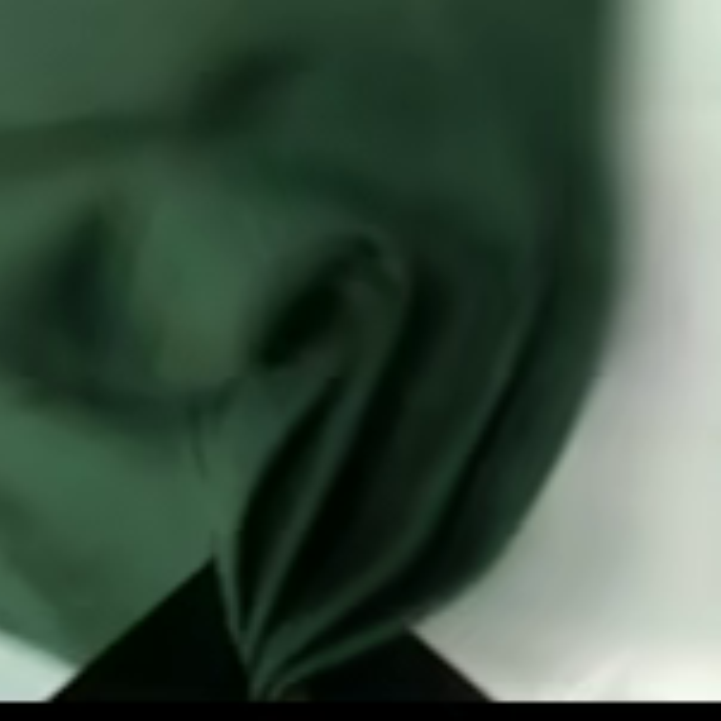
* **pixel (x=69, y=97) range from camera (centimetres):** 18.0
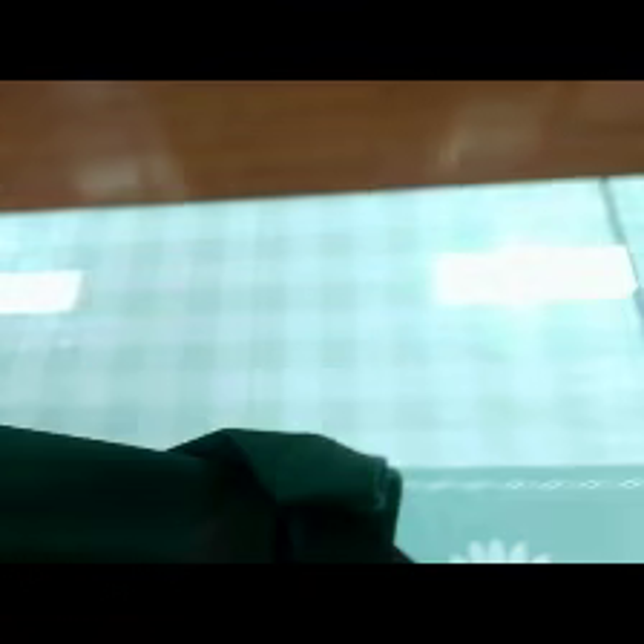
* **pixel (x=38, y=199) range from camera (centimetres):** 86.2
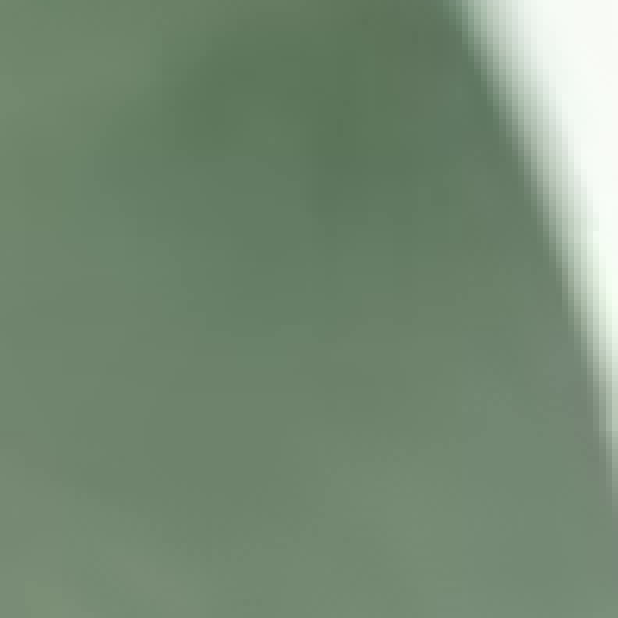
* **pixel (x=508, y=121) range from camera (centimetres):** 24.3
